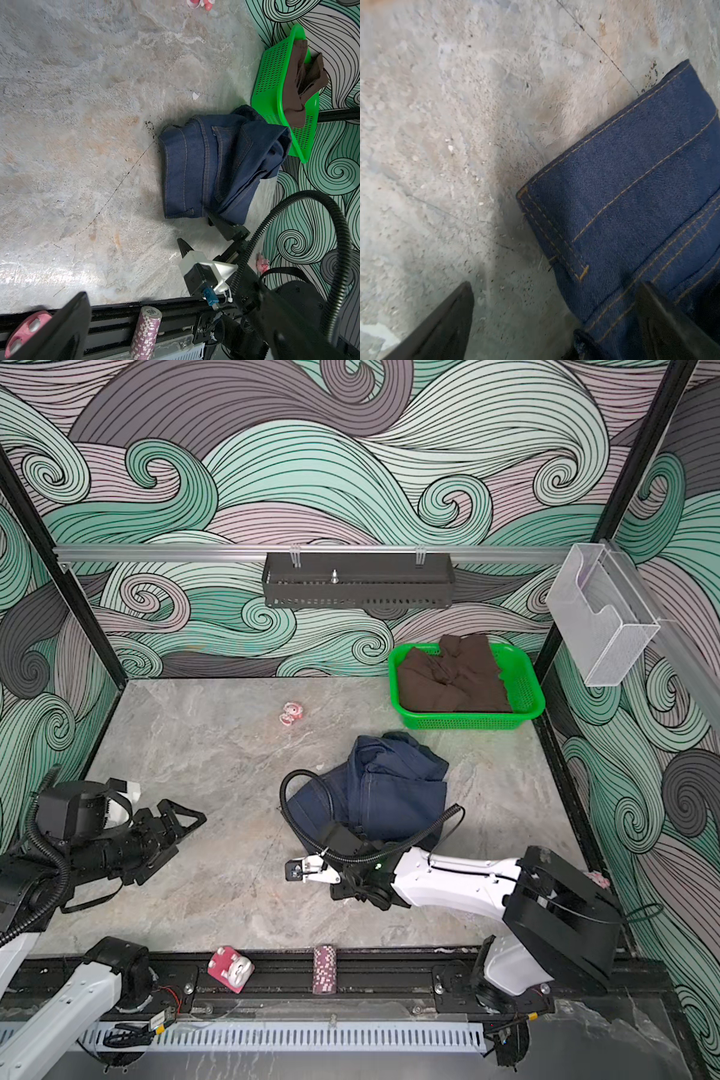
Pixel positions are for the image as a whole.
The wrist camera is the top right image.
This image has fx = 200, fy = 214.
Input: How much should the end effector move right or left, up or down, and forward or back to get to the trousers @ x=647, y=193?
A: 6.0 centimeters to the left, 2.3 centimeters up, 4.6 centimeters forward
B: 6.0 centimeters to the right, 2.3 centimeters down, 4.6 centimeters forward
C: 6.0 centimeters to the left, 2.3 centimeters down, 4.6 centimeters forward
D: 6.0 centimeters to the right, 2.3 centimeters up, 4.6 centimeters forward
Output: D
